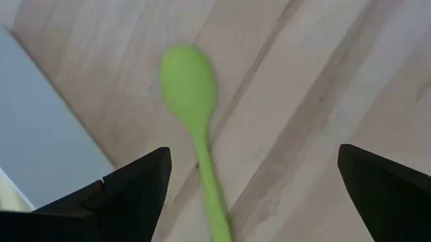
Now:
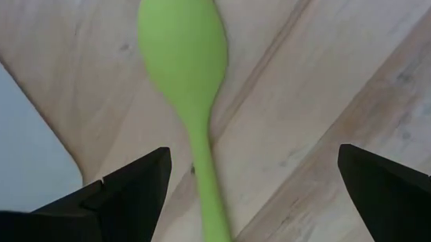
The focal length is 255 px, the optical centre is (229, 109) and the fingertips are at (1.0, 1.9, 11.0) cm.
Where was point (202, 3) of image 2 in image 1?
[200, 60]
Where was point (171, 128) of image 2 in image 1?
[181, 138]
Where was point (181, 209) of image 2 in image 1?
[189, 196]
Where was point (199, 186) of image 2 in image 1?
[202, 178]
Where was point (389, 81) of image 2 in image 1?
[314, 102]
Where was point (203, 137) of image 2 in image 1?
[204, 143]
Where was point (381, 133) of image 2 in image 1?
[313, 133]
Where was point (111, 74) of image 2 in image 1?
[141, 105]
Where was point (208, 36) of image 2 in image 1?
[205, 78]
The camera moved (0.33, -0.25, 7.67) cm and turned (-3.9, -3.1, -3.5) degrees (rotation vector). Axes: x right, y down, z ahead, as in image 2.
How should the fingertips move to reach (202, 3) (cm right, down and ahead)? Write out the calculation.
In image 1: (200, 60)
Lens distortion: small
With the camera's turn undone = (200, 60) rotated by (3.9, 3.1, 3.5) degrees = (217, 41)
Disparity in y = 41 - 3 = 38 px
Pixels from centre = 41 - 109 = -68 px
Depth = (focal length × move down - pixels from centre × move ahead) / disparity = (255 × (-0.25) - (-68) × 7.67) / 38 = (-63.75 - (-521.56)) / 38 = 457.81 / 38 = 12.0 cm
Right of the camera = (x - centre x) × depth / focal length = (202 - 229) × 12.0 / 255 = -1.3 cm
Down from the camera = (y - centre y) × depth / focal length = (3 - 109) × 12.0 / 255 = -5.0 cm
From the fingertips = (right, down, depth) - fingertips = (-1.3, -5.0, 12.0) - (1.0, 1.9, 11.0) = (-2.3, -6.9, 1.0) cm
Is that point where the fingertips would close? no
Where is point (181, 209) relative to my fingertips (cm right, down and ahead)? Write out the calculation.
In image 1: (189, 196)
Lens distortion: small
With the camera's turn undone = (189, 196) rotated by (3.9, 3.1, 3.5) degrees = (199, 174)
Disparity in y = 174 - 209 = -35 px
Pixels from centre = 174 - 109 = 65 px
Depth = (focal length × move down - pixels from centre × move ahead) / disparity = (255 × (-0.25) - 65 × 7.67) / (-35) = (-63.75 - 498.55) / (-35) = -562.3 / (-35) = 16.1 cm
Right of the camera = (x - centre x) × depth / focal length = (181 - 229) × 16.1 / 255 = -3.0 cm
Down from the camera = (y - centre y) × depth / focal length = (209 - 109) × 16.1 / 255 = 6.3 cm
From the fingertips = (right, down, depth) - fingertips = (-3.0, 6.3, 16.1) - (1.0, 1.9, 11.0) = (-4.0, 4.4, 5.1) cm
Is that point where the fingertips would close? no
